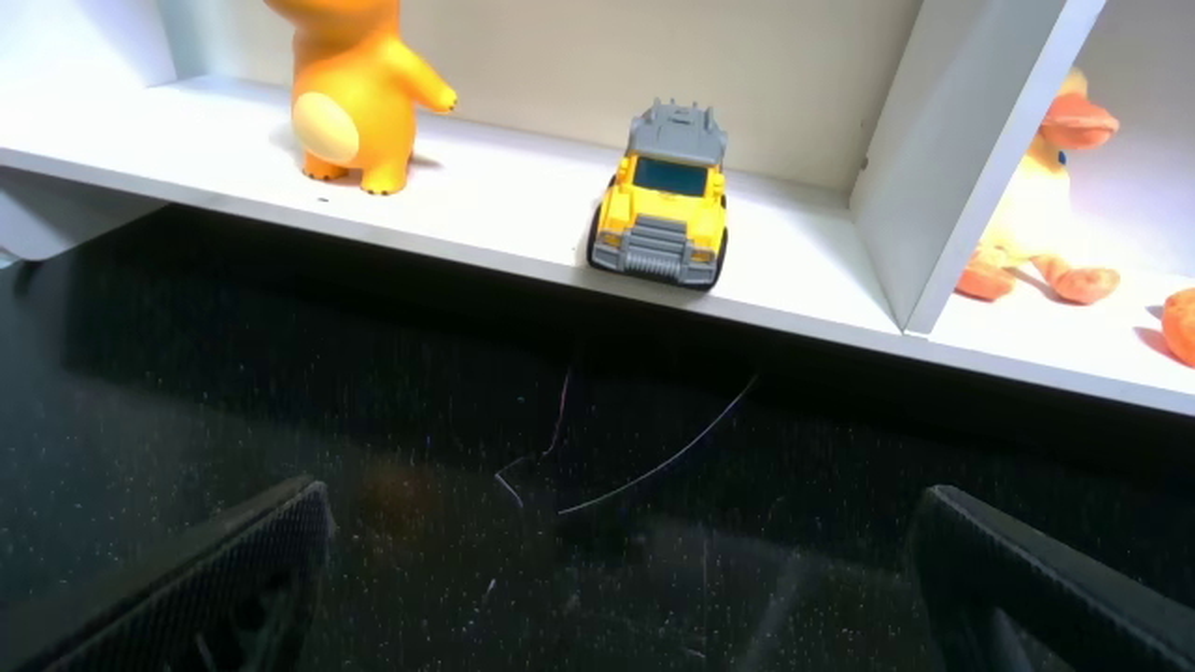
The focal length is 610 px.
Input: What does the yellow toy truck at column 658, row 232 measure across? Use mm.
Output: 53 millimetres or so.
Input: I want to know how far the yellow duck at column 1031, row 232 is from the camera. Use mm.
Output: Its depth is about 326 millimetres.
